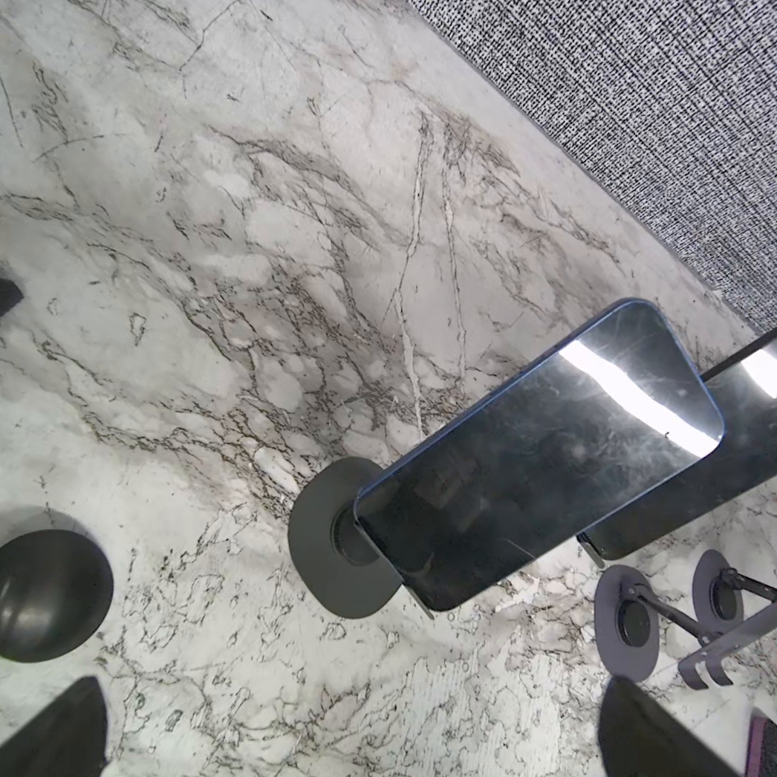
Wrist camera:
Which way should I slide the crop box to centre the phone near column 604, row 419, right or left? right
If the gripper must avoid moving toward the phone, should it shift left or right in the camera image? left
